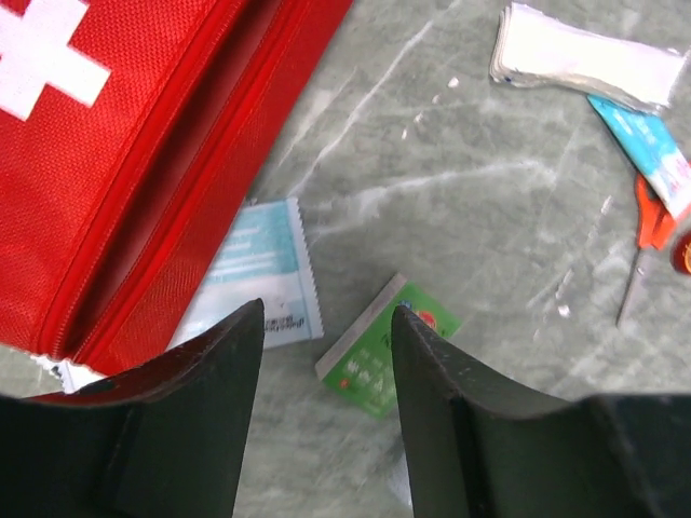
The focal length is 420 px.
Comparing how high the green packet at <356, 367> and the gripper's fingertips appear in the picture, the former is lower.
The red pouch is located 85 millimeters from the end effector's fingertips.
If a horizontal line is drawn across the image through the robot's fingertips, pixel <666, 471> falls below it.
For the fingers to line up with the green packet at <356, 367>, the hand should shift 11 millimeters right.
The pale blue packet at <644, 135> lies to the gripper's right.
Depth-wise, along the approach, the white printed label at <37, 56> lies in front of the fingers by 33 millimeters.
